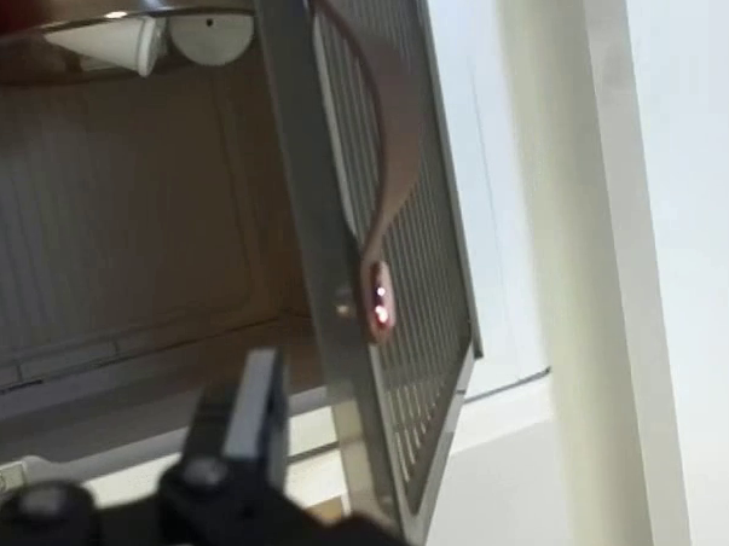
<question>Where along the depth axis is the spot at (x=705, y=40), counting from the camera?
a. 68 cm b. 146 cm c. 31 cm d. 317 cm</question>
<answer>a</answer>
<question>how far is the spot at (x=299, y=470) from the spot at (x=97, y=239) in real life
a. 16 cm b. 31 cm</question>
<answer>b</answer>
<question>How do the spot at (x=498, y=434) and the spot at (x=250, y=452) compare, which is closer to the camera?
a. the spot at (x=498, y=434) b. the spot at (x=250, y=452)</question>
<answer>b</answer>
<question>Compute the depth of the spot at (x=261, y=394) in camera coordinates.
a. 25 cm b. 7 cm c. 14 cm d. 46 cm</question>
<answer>c</answer>
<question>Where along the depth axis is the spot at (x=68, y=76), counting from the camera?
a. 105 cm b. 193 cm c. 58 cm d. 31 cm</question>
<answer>c</answer>
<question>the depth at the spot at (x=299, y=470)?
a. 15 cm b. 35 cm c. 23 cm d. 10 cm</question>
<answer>b</answer>
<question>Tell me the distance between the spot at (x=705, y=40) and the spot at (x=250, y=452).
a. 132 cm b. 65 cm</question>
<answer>b</answer>
